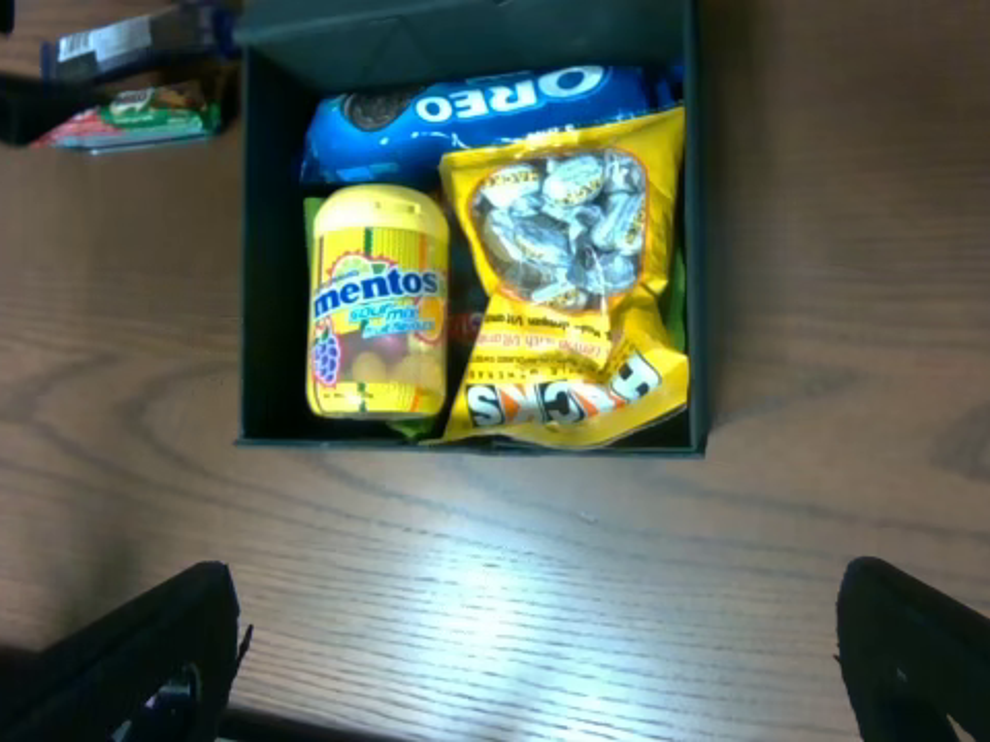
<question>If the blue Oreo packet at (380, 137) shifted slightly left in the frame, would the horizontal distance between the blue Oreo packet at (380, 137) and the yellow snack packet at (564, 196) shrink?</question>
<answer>No</answer>
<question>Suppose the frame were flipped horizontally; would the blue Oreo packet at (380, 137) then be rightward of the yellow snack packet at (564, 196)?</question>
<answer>Yes</answer>
